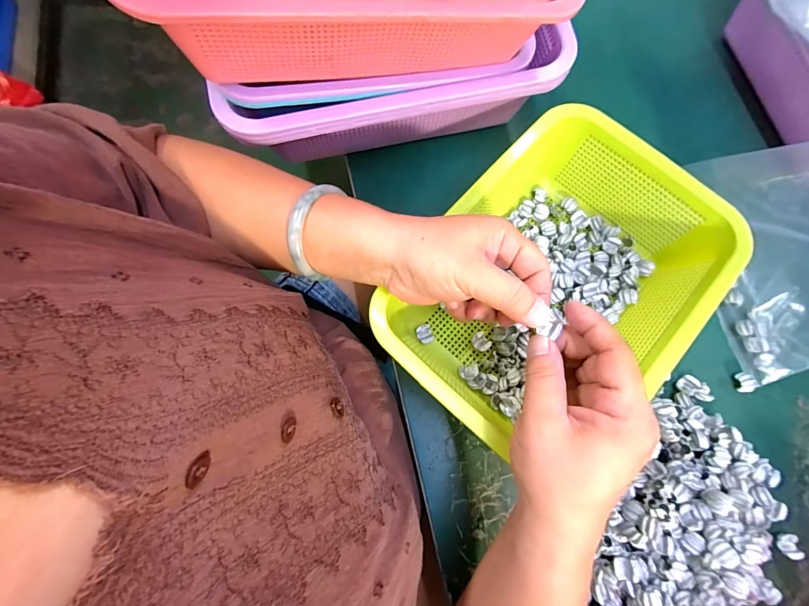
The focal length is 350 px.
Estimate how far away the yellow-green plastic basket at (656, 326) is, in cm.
30.1
